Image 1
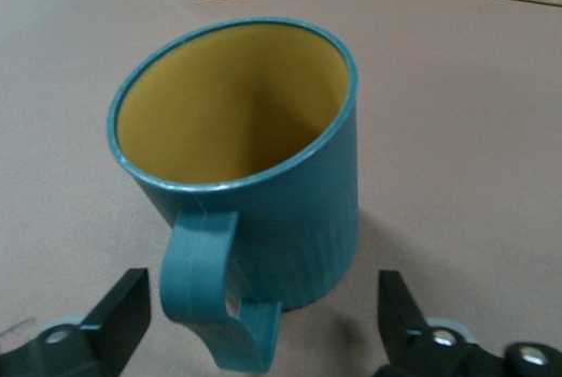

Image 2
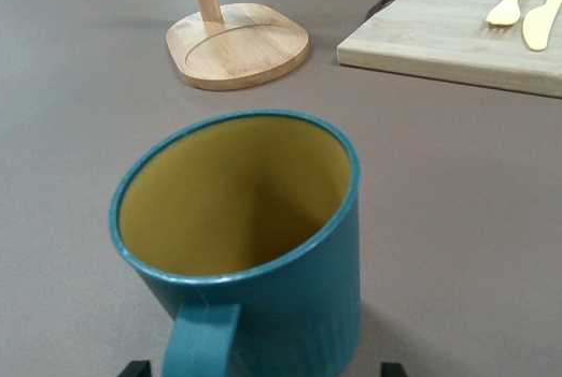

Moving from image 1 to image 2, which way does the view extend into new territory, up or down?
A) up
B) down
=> A) up
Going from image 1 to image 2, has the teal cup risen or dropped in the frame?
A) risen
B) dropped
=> B) dropped
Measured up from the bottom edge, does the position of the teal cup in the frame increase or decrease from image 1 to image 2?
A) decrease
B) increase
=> A) decrease
